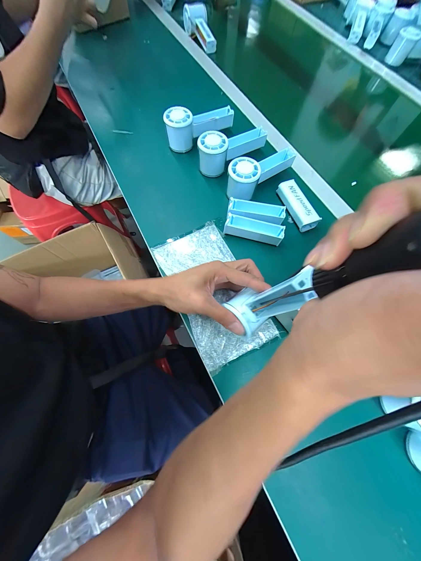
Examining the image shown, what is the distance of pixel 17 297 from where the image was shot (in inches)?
11.10

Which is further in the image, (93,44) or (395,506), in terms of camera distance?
(93,44)

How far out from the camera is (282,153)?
38.3cm

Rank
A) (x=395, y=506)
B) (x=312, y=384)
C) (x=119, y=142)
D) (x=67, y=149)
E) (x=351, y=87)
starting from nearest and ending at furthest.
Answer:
1. (x=312, y=384)
2. (x=395, y=506)
3. (x=119, y=142)
4. (x=67, y=149)
5. (x=351, y=87)

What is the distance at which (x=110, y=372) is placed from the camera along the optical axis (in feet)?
1.27

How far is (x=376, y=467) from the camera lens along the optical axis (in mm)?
256

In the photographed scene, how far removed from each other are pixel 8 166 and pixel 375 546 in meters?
1.07

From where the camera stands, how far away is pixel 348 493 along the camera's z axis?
0.25 metres

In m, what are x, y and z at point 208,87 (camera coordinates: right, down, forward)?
(-0.005, -0.573, 0.573)

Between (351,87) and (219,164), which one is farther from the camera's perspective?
(351,87)

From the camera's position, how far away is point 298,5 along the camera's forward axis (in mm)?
711

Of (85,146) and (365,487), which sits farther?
(85,146)

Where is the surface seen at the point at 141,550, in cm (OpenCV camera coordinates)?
(-5.5, 21.3, 15.2)

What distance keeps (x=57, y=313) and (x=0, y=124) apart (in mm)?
412

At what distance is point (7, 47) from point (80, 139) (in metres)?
0.19

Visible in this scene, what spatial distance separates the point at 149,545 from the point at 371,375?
8.82 inches

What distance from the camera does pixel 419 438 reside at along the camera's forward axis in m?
0.24

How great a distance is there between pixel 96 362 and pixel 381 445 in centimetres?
48.3

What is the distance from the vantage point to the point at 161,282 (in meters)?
0.27

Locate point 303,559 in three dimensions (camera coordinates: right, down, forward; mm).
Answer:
(103, 308, 213)

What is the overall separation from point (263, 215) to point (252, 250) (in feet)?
0.21

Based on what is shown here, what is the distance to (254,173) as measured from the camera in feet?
1.10

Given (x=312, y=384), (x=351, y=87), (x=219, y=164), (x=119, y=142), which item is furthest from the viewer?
(x=351, y=87)
